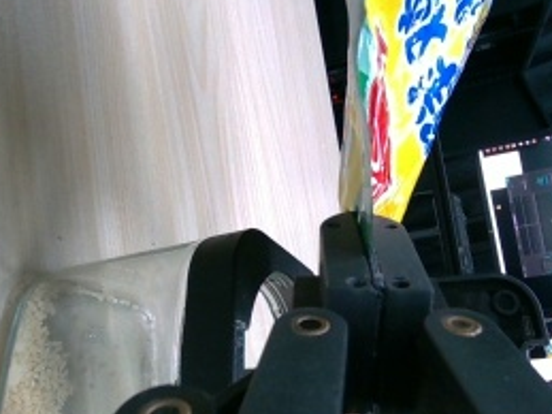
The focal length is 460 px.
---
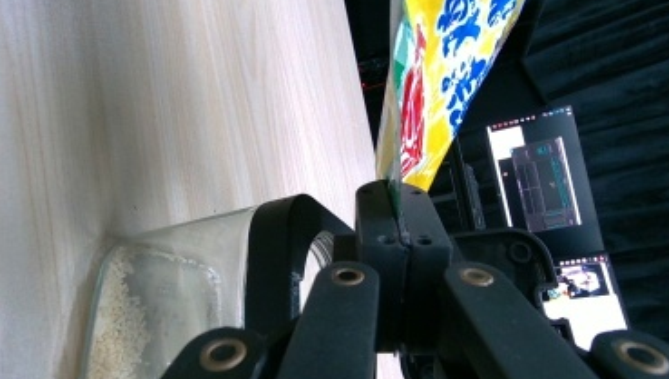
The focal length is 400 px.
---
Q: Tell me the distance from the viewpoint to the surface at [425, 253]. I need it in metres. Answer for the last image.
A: 0.080
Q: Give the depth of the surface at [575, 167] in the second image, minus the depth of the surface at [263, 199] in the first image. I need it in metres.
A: 1.264
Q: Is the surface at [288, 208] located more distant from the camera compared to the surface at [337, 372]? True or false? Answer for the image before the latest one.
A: true
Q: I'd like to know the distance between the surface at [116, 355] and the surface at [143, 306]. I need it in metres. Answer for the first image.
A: 0.027
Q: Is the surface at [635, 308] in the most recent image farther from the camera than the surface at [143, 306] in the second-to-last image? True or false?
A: true
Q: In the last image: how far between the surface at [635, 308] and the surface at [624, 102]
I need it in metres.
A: 1.084
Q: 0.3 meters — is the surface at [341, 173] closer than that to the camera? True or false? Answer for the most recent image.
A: false
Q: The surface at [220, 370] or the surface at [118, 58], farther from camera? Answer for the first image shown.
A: surface at [118, 58]
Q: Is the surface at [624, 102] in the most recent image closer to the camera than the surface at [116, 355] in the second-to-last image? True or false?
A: false
